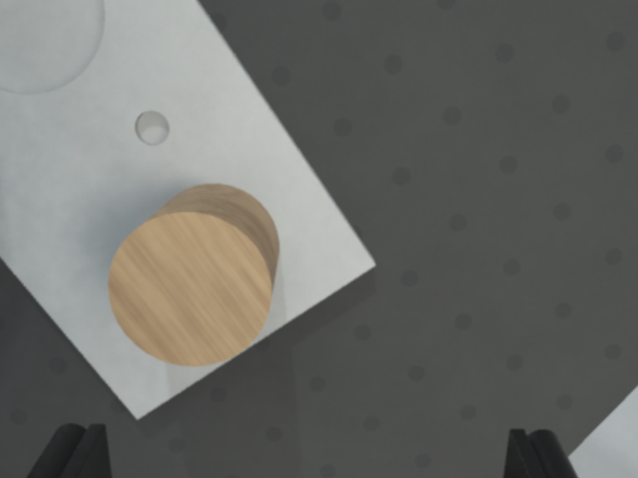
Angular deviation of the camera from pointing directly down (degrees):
13
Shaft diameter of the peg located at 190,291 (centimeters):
4.0
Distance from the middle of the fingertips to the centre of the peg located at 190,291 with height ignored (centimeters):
3.0
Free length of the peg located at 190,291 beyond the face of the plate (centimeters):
4.6
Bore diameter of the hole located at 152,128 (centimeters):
1.0
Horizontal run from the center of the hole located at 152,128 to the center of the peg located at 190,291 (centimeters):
4.0
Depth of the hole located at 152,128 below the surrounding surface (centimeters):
0.4
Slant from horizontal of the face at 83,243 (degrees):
0
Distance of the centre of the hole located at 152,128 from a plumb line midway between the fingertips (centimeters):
6.3
